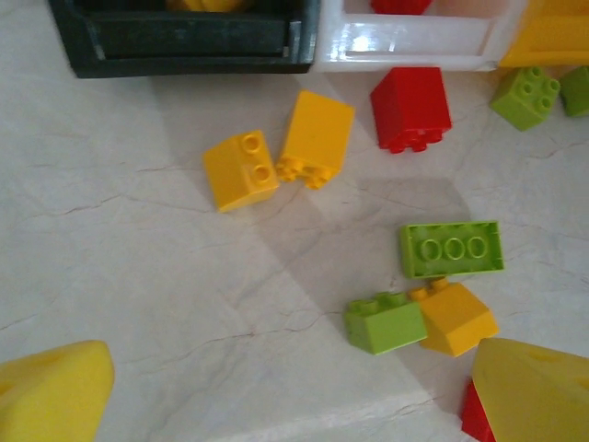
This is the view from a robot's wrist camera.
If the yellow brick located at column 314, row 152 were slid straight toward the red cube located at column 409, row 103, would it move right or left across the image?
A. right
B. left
A

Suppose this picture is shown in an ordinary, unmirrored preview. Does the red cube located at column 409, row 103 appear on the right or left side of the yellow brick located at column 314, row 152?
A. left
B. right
B

